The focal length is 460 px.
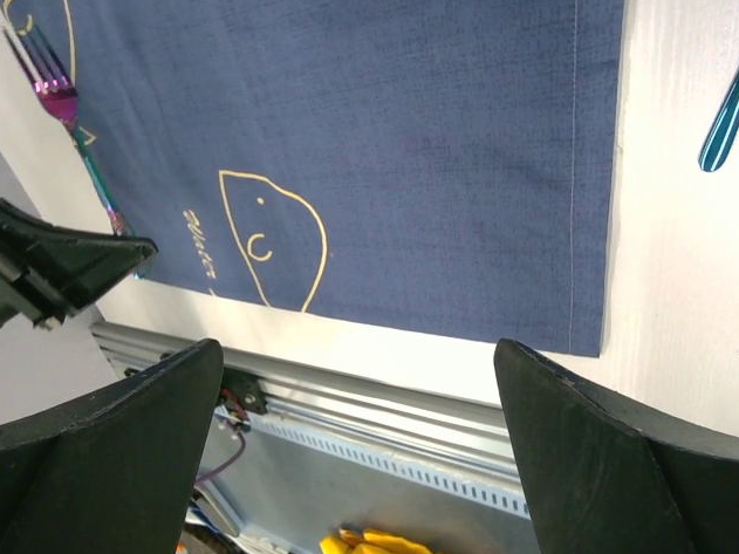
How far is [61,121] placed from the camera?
0.497 m

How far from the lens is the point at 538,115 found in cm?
26.2

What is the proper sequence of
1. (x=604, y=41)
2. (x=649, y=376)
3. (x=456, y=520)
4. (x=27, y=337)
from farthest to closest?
(x=27, y=337) → (x=456, y=520) → (x=649, y=376) → (x=604, y=41)

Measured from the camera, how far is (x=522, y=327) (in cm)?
34.4

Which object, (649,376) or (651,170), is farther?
(649,376)

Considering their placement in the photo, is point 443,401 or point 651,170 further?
point 443,401

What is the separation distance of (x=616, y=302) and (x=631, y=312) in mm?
11

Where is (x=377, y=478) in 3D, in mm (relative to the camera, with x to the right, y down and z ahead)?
(10, 256, 580)

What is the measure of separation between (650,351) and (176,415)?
0.311 meters

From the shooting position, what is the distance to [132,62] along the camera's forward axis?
0.397m

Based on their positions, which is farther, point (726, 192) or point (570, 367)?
point (570, 367)

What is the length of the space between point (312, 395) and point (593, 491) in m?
0.490

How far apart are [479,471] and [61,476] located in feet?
1.522

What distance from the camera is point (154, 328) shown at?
67.5cm

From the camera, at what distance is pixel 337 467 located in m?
0.616

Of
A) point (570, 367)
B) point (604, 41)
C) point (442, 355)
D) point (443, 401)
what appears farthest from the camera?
point (443, 401)

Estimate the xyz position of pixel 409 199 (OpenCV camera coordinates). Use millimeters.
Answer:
(29, -56, 335)

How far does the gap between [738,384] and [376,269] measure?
0.859 feet

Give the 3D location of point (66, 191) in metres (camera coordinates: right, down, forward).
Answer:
(-0.389, -0.110, 0.583)

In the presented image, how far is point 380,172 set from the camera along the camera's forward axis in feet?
1.098

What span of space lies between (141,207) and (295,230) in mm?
220

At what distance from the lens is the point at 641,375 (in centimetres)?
32.2

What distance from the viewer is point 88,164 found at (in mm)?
516
